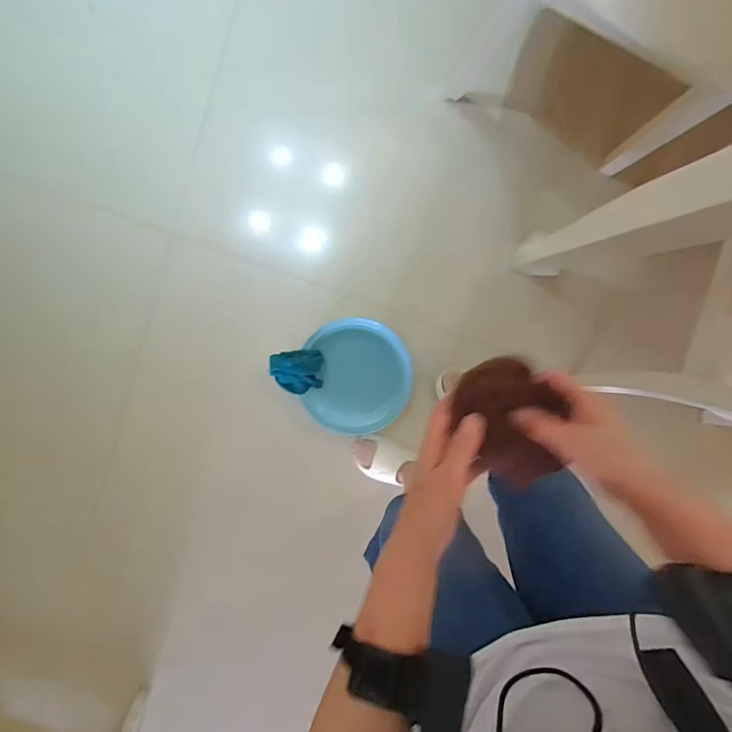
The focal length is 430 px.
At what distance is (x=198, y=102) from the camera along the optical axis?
4.704ft

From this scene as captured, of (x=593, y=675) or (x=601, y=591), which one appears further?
(x=601, y=591)

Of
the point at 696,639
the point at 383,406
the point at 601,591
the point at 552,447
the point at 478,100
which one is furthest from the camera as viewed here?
the point at 478,100

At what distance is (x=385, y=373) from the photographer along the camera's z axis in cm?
104.4

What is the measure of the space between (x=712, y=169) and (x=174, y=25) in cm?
150.2

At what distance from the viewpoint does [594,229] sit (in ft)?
2.439

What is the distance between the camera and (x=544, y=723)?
360mm

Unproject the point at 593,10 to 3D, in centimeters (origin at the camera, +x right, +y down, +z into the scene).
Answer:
(36.8, -57.5, 72.6)

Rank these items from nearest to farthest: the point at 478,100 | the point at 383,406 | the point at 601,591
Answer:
the point at 601,591, the point at 383,406, the point at 478,100

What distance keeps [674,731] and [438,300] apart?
33.08 inches

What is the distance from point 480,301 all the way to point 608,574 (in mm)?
665

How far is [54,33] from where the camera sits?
122.9 cm

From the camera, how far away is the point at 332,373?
106.9 cm

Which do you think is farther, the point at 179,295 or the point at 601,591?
the point at 179,295

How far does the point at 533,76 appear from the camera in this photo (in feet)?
3.583

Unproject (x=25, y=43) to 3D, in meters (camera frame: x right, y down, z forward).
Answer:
(-0.975, -0.920, 1.225)

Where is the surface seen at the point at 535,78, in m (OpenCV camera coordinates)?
(0.417, -0.707, 1.094)

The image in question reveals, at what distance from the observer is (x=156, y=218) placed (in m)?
1.512

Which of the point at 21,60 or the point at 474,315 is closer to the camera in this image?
the point at 474,315

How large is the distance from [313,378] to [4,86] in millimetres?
1254

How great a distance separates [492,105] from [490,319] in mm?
555

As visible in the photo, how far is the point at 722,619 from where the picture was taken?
0.283 meters

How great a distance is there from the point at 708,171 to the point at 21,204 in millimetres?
1684
